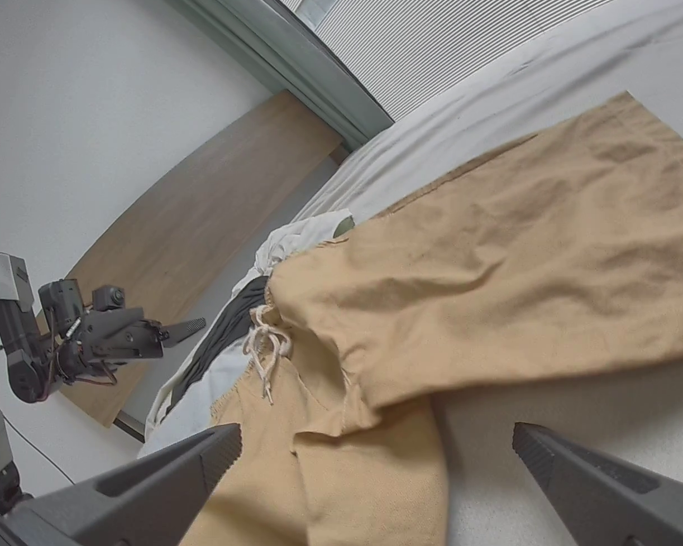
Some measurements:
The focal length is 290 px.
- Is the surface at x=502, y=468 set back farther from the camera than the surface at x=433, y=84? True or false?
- False
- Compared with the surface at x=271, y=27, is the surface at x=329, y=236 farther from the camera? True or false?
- False
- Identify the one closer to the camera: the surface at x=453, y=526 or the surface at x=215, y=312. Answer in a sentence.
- Between the surface at x=453, y=526 and the surface at x=215, y=312, the lens is nearest to the surface at x=453, y=526.
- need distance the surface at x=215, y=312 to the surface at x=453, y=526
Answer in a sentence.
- Between the surface at x=215, y=312 and the surface at x=453, y=526, the distance is 100.0 cm.
